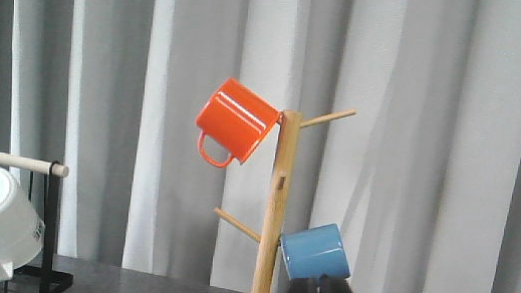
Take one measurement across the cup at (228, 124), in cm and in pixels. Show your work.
Actual span ≈ 6.6 cm
Edge pixels: (204, 106), (255, 146)
Span in pixels = √((255 - 204)² + (146 - 106)²) = 65 px
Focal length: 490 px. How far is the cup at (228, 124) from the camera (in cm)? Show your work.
Depth = focal length · actual span / span in pixels = 490 · 6.6 / 65 = 49.8 cm
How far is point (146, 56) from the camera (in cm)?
72.2
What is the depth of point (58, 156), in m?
0.75
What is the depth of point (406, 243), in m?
0.72
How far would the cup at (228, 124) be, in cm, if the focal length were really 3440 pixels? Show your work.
Depth = focal length · actual span / span in pixels = 3440 · 6.6 / 65 = 349.3 cm
